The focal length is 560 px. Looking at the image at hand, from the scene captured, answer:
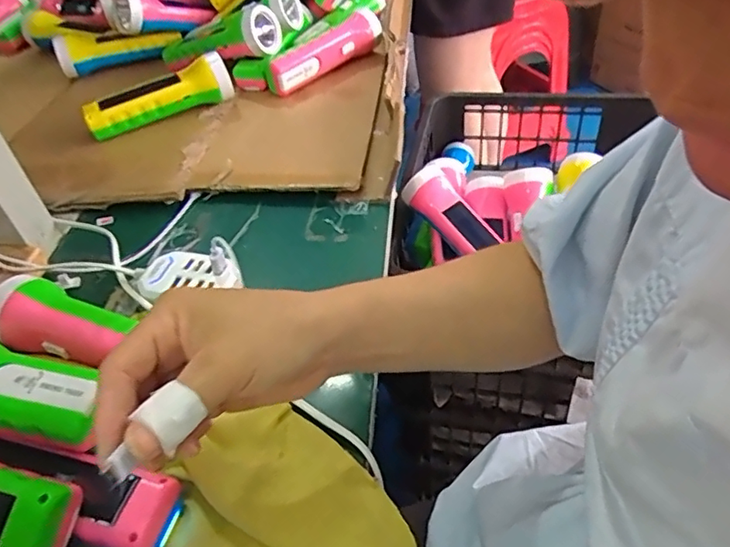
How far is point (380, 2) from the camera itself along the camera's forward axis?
2.580ft

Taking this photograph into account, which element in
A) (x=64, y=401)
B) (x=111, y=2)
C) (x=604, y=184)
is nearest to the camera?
(x=64, y=401)

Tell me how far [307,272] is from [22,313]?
20.5 centimetres

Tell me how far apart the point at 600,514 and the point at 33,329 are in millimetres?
360

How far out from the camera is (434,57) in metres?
1.025

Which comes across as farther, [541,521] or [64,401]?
[541,521]

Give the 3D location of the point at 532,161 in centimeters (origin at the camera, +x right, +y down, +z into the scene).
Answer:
(26.2, -17.5, 87.5)

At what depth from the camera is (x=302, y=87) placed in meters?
0.669

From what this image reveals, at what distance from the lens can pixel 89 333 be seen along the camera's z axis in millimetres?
375

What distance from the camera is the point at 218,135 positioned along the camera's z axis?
0.605 metres

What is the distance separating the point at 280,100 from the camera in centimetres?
65.2

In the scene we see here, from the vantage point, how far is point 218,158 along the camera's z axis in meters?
0.571

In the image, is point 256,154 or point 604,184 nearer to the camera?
point 604,184

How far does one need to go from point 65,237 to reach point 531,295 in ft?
1.346

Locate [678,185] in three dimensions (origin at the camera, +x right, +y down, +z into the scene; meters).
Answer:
(0.139, -0.039, 0.248)

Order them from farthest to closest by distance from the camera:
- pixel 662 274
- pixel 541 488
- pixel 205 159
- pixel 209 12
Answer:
1. pixel 209 12
2. pixel 205 159
3. pixel 541 488
4. pixel 662 274

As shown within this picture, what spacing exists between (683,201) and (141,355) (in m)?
0.244

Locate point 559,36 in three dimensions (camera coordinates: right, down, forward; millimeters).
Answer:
(547, -667, 1575)

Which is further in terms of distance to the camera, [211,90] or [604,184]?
[211,90]

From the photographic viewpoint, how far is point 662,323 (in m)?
0.225

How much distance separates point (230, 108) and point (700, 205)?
534 mm

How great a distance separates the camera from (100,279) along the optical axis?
468 millimetres

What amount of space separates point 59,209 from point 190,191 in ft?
0.407
